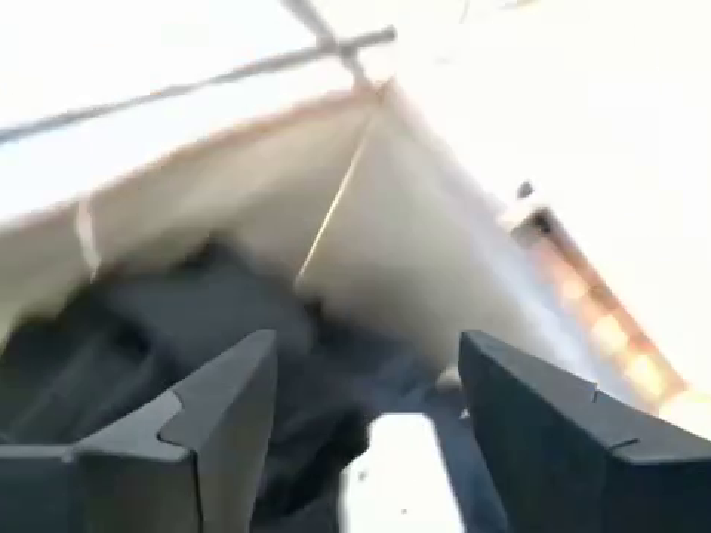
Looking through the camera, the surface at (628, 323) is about 17.9 in away.
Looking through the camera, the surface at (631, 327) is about 17.8 in away.
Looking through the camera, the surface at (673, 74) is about 13.6 in away.
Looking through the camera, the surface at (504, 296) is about 8.3 in away.
